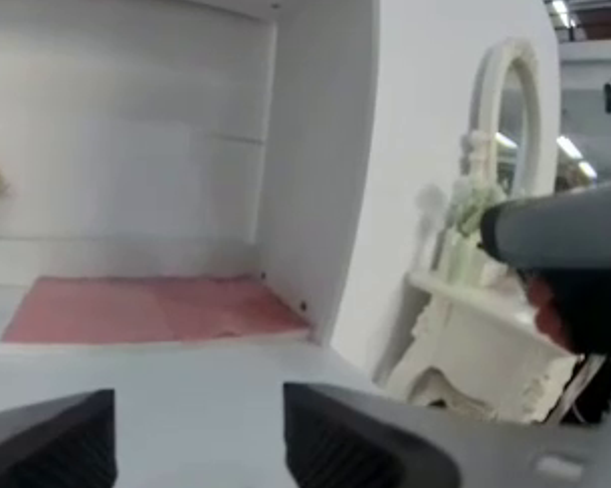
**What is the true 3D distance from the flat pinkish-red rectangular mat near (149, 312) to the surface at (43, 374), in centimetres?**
~16.5 centimeters

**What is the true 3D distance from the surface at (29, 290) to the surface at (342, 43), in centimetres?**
~56.1 centimeters

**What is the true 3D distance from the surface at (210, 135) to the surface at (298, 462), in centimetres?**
~50.3 centimeters

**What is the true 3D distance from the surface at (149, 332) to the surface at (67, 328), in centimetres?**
~9.9 centimeters

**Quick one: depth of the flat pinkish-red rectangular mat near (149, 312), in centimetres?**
35.8 centimeters from the camera.

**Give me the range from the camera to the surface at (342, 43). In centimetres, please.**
I'd estimate 38.2 centimeters.

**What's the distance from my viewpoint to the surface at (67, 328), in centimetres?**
Roughly 26.4 centimeters.

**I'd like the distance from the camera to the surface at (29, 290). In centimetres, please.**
It's about 30.2 centimeters away.

